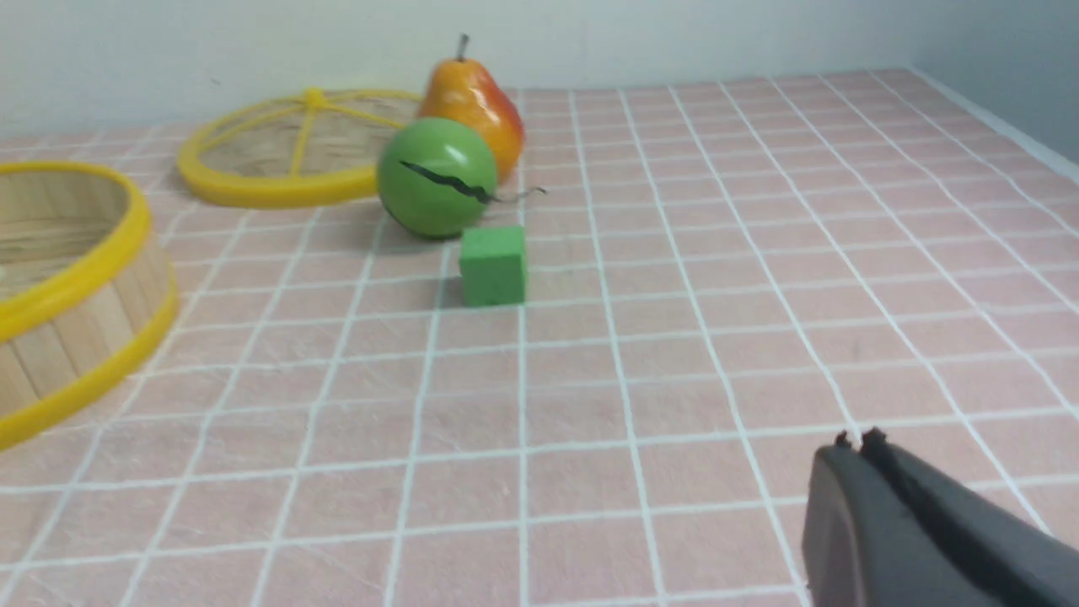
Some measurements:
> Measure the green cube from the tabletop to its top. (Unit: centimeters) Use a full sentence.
As it sits, the green cube is 3.4 centimeters tall.
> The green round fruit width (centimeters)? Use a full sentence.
In reality, the green round fruit is 7.0 centimeters wide.
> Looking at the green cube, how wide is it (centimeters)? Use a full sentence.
Width-wise, the green cube comes in at 3.5 centimeters.
